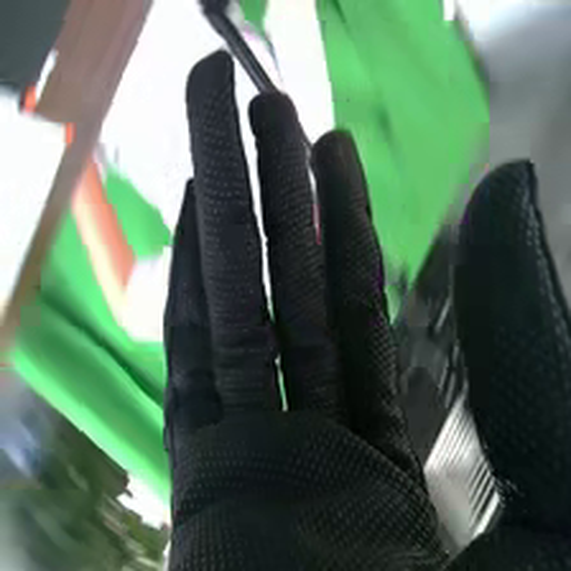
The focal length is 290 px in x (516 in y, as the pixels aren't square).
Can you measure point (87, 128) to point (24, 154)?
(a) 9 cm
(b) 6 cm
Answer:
a
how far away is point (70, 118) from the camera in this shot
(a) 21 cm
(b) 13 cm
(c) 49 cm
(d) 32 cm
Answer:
d
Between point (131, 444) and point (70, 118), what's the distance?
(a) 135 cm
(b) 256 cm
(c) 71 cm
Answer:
a
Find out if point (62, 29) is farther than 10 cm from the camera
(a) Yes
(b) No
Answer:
a
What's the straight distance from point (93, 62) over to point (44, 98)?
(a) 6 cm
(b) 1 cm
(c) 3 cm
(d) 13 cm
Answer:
a
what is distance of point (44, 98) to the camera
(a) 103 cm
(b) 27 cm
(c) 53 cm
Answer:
b
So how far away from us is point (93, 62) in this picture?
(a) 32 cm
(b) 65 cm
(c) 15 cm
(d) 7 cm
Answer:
a
